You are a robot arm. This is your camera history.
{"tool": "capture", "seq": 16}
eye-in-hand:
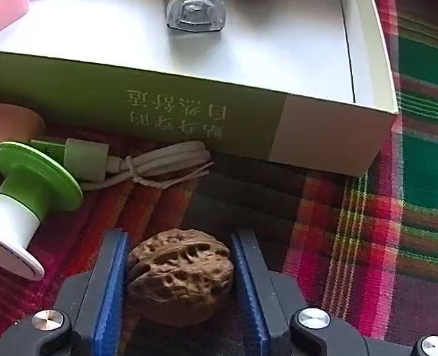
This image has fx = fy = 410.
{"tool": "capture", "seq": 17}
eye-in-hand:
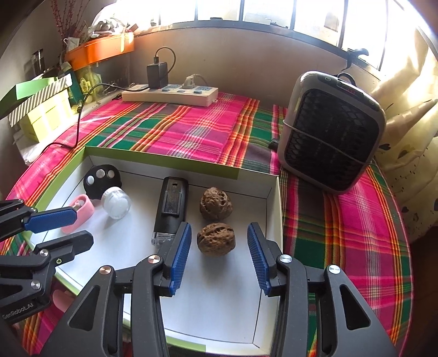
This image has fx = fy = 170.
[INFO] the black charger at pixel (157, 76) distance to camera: 0.322 meters.
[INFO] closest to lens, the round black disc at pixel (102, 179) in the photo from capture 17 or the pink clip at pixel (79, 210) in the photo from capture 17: The pink clip.
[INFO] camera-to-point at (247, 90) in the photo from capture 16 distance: 0.121 meters.
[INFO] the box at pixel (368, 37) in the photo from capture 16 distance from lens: 0.160 meters.
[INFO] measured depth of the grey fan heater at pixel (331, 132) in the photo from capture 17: 0.139 meters.
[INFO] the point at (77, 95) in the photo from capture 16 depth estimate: 0.134 meters.
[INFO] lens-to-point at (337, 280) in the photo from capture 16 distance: 0.129 meters.
